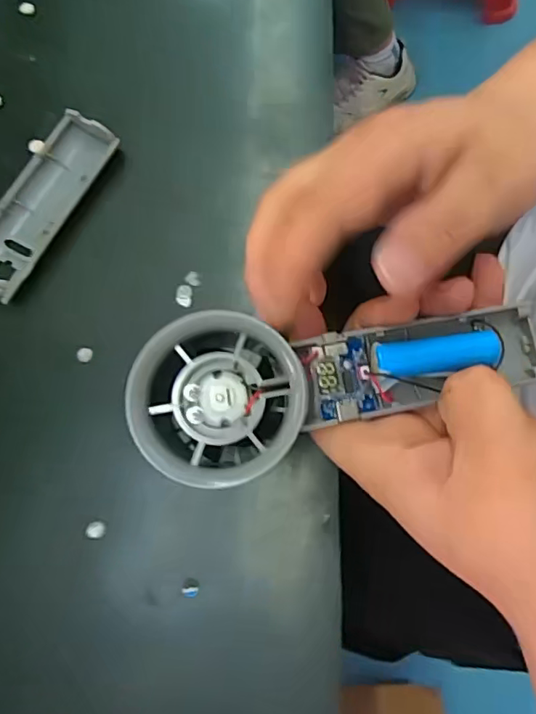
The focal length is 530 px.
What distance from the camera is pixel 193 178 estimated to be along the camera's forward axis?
0.302 meters

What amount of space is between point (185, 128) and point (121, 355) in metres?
0.137

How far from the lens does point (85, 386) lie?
0.939 feet

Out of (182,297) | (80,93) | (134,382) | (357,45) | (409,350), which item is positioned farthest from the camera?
(357,45)

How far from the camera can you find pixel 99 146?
29.8 centimetres

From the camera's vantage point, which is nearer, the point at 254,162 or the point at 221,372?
the point at 221,372

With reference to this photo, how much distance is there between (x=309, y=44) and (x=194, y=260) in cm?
15.1

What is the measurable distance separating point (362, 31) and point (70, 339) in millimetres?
945

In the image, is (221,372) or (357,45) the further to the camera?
(357,45)

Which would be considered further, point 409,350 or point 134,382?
point 409,350

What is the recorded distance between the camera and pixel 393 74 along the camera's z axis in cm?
105.1

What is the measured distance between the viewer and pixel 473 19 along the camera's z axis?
115.3 cm

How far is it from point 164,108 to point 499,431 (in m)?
0.263

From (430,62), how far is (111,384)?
1.198m

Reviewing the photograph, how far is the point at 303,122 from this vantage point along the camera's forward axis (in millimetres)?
298

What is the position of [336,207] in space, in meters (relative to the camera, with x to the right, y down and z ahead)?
(0.024, -0.051, 0.175)

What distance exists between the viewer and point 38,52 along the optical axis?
32.5 centimetres

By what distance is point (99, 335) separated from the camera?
11.33 inches

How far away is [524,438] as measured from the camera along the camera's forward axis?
0.164 m

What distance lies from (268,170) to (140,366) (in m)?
0.165

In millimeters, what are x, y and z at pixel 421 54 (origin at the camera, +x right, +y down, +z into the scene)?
(355, -700, 1138)

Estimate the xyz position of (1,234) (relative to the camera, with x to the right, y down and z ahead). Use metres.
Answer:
(-0.139, -0.066, 0.298)

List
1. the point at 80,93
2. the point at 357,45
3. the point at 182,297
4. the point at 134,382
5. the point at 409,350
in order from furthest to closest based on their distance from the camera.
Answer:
1. the point at 357,45
2. the point at 80,93
3. the point at 182,297
4. the point at 409,350
5. the point at 134,382
